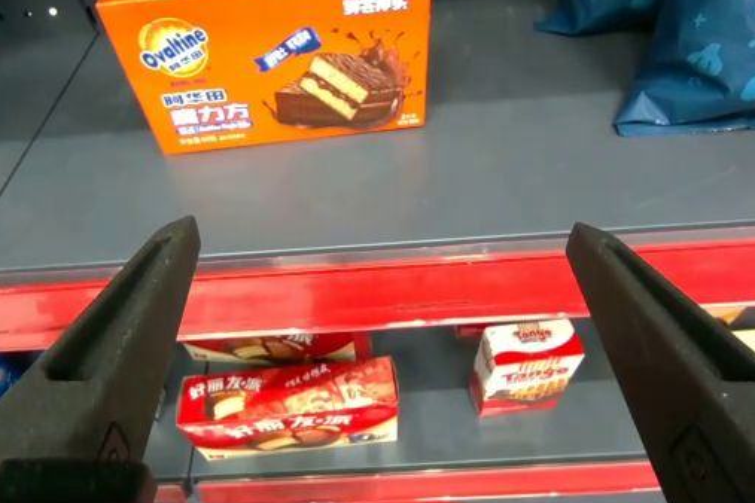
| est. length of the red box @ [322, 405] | 9.4 inches |
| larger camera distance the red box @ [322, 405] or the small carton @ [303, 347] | the small carton |
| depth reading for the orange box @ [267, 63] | 11.1 inches |
